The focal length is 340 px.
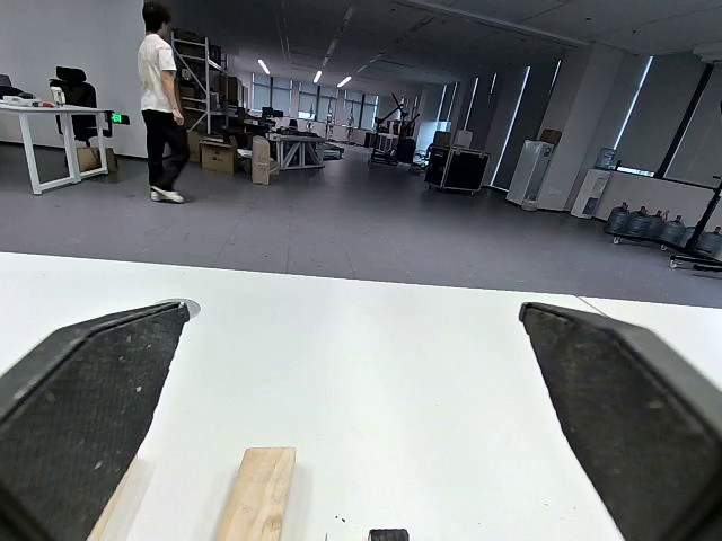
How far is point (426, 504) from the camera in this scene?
25.6 centimetres

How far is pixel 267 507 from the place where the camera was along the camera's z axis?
0.215 m

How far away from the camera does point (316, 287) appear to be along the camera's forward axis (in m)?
0.524

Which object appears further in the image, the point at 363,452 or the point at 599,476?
the point at 363,452

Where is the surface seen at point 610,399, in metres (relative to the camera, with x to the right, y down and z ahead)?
(0.049, 0.021, 0.066)

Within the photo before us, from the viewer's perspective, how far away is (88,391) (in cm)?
6.5

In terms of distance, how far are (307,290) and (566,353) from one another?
45.6 cm

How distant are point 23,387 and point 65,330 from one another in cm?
1.7

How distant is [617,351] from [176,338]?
104mm

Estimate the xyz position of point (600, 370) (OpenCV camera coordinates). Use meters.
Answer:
(0.049, 0.016, 0.069)

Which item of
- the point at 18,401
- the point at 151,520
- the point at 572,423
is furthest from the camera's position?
the point at 151,520

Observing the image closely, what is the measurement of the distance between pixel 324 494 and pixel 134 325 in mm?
223

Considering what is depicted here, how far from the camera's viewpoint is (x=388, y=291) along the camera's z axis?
549 millimetres

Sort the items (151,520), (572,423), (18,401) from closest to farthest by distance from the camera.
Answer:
1. (18,401)
2. (572,423)
3. (151,520)

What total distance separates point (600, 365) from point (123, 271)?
575 mm

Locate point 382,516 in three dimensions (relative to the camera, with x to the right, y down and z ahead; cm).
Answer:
(1.9, 15.8, 24.3)

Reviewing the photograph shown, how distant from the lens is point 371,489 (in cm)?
25.9

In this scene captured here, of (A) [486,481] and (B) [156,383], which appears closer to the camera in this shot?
(B) [156,383]

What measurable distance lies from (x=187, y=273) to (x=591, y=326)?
531 millimetres

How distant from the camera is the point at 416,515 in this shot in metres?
0.247

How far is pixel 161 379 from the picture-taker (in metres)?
0.089

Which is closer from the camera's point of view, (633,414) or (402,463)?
(633,414)

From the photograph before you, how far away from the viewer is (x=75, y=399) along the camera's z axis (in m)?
0.062
